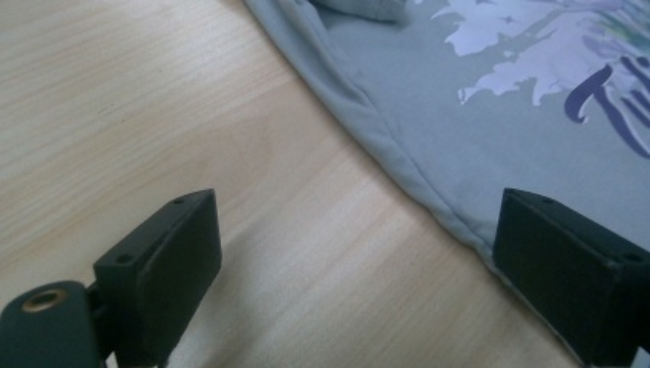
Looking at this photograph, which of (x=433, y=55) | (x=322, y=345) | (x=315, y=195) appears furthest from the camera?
(x=433, y=55)

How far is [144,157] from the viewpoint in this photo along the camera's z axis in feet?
0.410

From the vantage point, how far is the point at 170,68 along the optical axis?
5.82 inches

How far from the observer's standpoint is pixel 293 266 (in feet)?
0.347

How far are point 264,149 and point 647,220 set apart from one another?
0.443ft

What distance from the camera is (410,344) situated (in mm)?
95

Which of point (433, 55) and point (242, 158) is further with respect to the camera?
point (433, 55)

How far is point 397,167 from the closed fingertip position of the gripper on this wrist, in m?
0.021

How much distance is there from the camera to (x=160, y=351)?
0.065m

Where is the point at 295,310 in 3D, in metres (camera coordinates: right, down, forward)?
(-0.008, 0.038, 0.099)

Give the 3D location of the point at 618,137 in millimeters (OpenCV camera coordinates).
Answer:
(113, -18, 126)

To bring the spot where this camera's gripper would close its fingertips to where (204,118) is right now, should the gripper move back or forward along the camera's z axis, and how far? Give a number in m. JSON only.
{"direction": "forward", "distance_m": 0.022}

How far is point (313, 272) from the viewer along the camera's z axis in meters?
0.105

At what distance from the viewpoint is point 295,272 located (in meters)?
0.105

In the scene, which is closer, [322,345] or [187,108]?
[322,345]

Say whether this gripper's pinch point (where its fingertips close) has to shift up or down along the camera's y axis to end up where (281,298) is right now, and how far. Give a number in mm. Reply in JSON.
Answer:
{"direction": "down", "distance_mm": 28}

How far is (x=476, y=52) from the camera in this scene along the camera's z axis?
15.0 cm

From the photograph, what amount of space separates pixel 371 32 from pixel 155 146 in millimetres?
108

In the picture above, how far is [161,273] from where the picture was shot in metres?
0.066

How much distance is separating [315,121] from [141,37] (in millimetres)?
98

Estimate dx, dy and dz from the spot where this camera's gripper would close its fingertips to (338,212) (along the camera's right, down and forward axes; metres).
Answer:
(-0.006, 0.003, 0.003)

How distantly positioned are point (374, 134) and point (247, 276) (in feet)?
0.215

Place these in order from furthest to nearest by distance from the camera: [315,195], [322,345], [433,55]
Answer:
1. [433,55]
2. [315,195]
3. [322,345]

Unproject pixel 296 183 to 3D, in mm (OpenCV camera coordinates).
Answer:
(-10, 0, 121)

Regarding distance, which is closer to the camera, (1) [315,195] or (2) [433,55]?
(1) [315,195]

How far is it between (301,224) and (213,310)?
3.7 centimetres

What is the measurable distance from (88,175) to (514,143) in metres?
0.159
